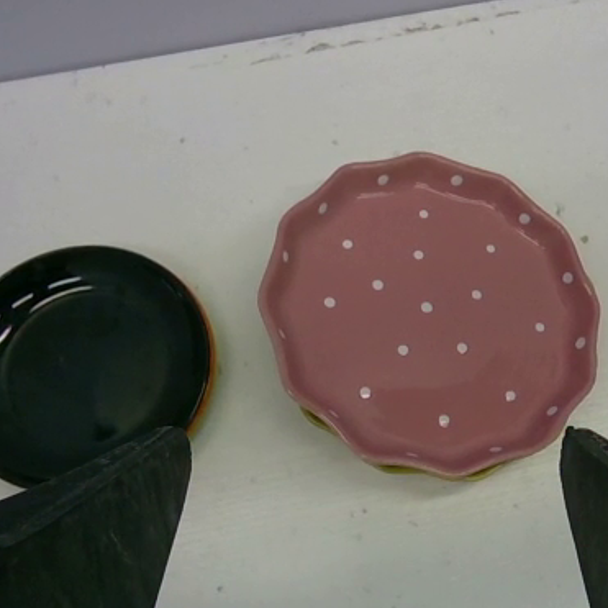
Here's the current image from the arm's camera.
sideways alignment to the black plate at x=74, y=361 (inches; count right as positive) = -7.3
the pink plate at x=430, y=312 horizontal offset from tool tip (inches; use signs: + is right) = +1.0
camera depth of the pink plate at x=430, y=312 (inches) = 14.3
the black plate at x=74, y=361 observed depth (inches) = 14.9
